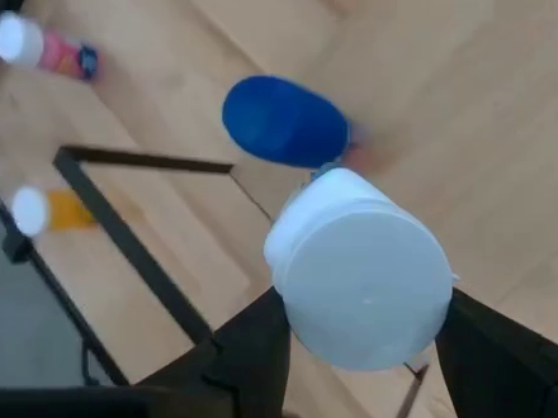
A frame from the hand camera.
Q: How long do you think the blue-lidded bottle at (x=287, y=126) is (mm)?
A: 62 mm.
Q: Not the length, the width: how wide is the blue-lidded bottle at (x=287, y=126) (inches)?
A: 1.5 in.
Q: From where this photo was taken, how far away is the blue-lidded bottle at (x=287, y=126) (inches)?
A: 7.6 in.
